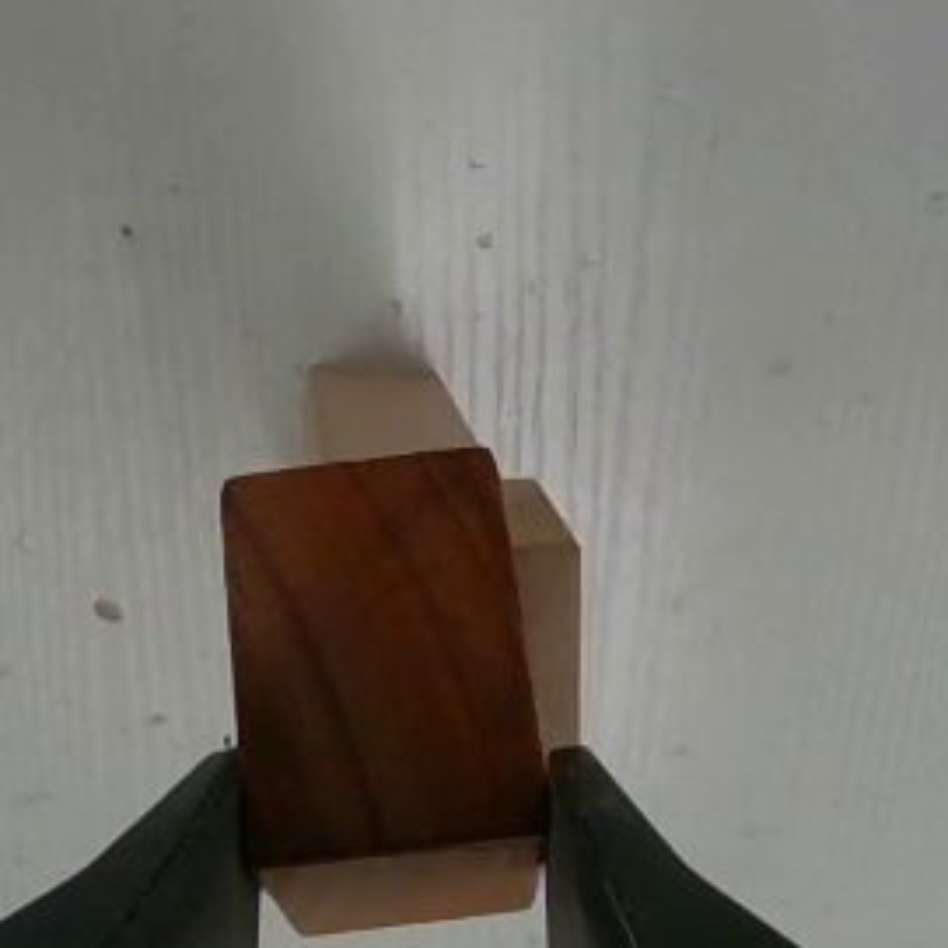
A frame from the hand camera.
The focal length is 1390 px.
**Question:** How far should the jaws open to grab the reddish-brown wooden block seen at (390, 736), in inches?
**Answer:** 1.2

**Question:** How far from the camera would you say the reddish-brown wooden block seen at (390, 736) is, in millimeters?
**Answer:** 142

